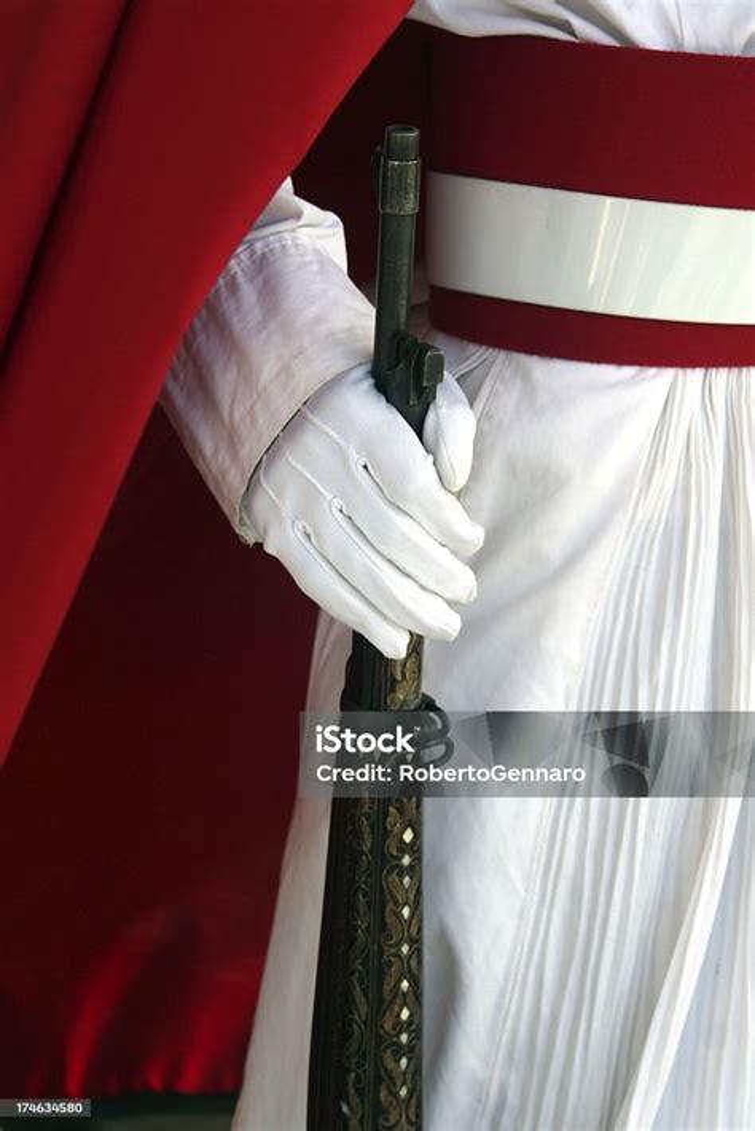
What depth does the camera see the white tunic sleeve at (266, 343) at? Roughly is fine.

Looks like 1.12 meters.

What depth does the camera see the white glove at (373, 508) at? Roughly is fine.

Looks like 1.07 meters.

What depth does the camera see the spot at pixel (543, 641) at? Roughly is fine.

Looks like 1.15 meters.

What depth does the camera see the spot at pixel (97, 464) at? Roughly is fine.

Looks like 1.05 meters.

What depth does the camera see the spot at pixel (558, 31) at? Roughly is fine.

Looks like 1.13 meters.

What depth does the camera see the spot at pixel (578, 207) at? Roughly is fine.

Looks like 1.14 meters.

